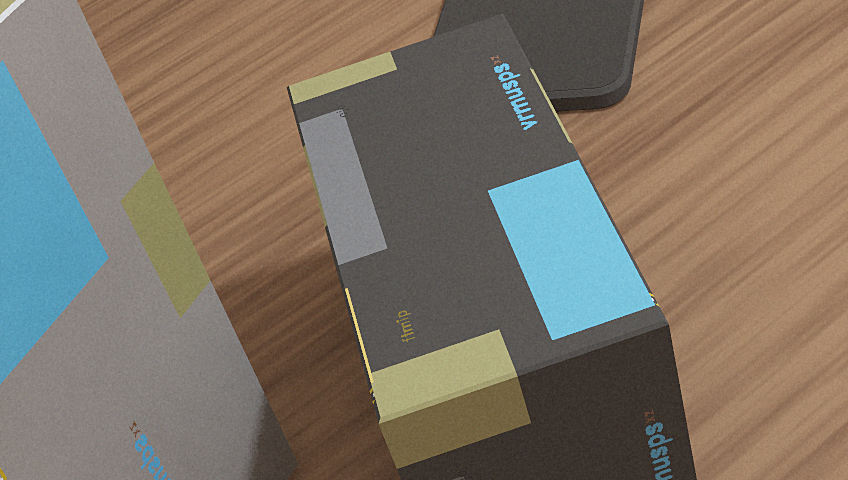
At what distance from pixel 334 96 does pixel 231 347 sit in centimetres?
7.5

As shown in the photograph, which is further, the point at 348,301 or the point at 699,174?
the point at 699,174

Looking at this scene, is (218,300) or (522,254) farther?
(218,300)

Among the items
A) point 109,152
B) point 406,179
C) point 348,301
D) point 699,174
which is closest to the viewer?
point 109,152

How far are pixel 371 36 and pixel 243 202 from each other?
92 millimetres

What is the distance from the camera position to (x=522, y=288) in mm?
304

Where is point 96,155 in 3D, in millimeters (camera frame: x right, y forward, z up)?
(-67, 290, 17)

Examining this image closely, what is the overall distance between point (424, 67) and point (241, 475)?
11.6 cm

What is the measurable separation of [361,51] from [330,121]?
153 mm

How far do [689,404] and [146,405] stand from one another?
0.137m

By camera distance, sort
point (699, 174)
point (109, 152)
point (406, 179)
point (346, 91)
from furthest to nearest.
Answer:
point (699, 174)
point (346, 91)
point (406, 179)
point (109, 152)

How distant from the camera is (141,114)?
0.518 m

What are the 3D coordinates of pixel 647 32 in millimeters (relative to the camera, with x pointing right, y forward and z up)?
(76, 480, 71)

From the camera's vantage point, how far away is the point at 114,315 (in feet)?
0.993

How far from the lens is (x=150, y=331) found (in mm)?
314

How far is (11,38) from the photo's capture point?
26.5 centimetres

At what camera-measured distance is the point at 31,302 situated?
28.1 cm

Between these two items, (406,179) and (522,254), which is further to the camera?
(406,179)

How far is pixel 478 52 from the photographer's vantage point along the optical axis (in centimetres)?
37.2

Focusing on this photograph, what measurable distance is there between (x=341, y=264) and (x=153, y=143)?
0.654 ft

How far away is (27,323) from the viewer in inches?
11.05

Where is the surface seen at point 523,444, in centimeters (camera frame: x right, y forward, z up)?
(2.1, 30.0, -4.4)

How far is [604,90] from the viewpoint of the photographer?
45.0 centimetres
